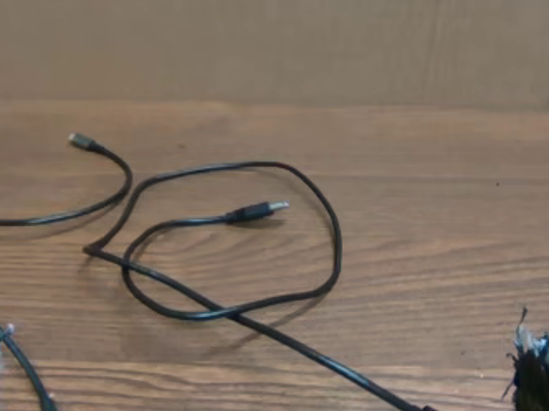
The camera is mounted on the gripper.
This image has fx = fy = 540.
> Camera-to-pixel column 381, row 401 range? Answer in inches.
11.3 in
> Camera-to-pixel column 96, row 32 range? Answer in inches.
22.8 in
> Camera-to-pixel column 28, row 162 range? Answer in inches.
19.4 in
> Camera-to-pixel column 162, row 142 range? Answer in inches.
20.8 in
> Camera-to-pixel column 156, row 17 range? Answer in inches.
22.4 in
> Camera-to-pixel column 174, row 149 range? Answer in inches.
20.3 in
